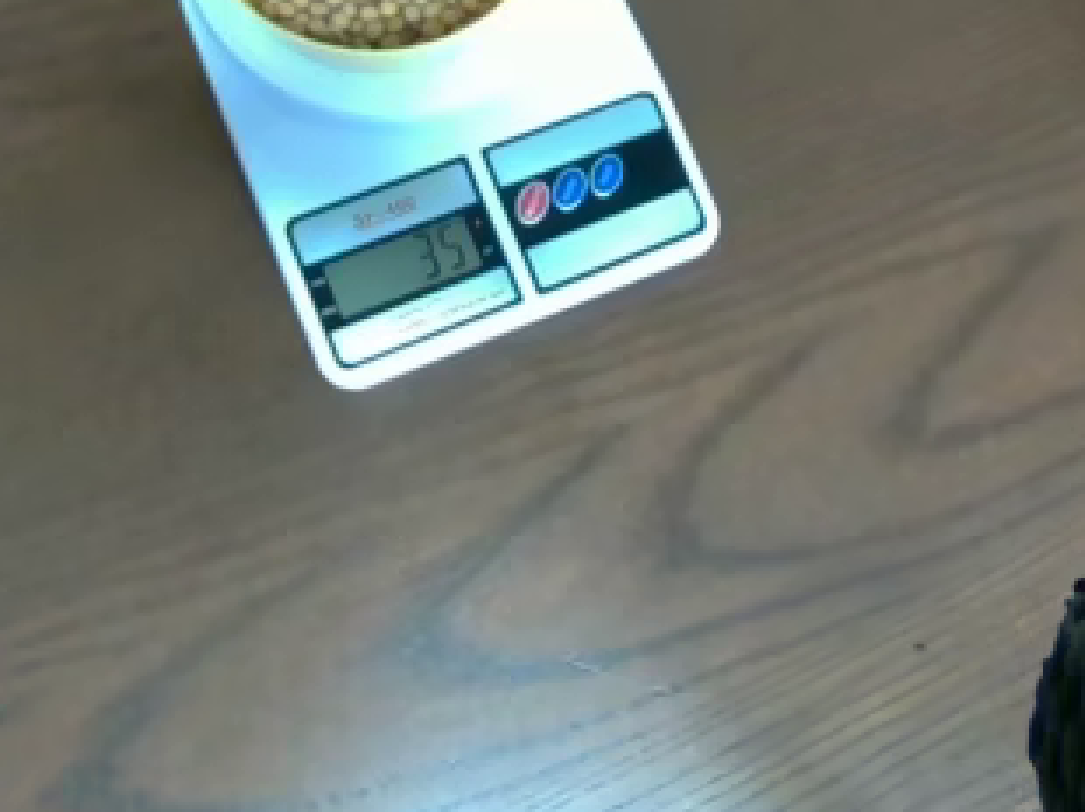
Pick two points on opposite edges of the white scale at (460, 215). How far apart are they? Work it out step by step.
True span ≈ 15.0 cm
Opposite edges: (243, 166), (632, 16)
Apparent span = √((632 − 243)² + (166 − 16)²) = 417 px
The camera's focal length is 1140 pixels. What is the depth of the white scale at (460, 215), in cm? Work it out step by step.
Depth = focal length × true span ÷ apparent span = 1140 × 15.0 ÷ 417 = 41.0 cm
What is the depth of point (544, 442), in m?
0.399
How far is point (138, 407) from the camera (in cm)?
38.7
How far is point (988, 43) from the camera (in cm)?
45.9
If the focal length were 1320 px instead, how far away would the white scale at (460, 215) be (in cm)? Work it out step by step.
Depth = focal length × true span ÷ apparent span = 1320 × 15.0 ÷ 417 = 47.5 cm
